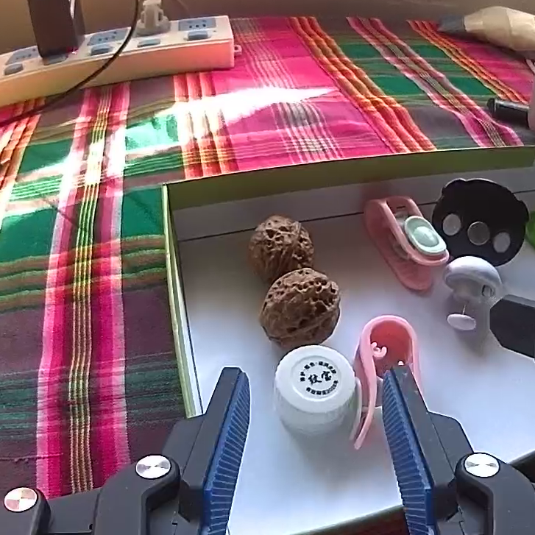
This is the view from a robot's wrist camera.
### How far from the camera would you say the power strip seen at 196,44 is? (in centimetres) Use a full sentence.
The range from the camera to the power strip seen at 196,44 is 32.3 centimetres.

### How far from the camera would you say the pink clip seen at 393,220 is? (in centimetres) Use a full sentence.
The range from the camera to the pink clip seen at 393,220 is 19.7 centimetres.

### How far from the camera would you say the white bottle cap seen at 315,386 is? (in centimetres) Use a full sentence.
The range from the camera to the white bottle cap seen at 315,386 is 14.3 centimetres.

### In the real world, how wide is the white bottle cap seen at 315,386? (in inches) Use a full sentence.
The true width of the white bottle cap seen at 315,386 is 1.1 inches.

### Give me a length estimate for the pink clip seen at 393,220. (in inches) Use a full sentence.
The real-world length of the pink clip seen at 393,220 comes to approximately 1.7 inches.

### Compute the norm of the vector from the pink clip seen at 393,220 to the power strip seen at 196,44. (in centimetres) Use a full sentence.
Going straight from the pink clip seen at 393,220 to the power strip seen at 196,44 covers 23.8 centimetres.

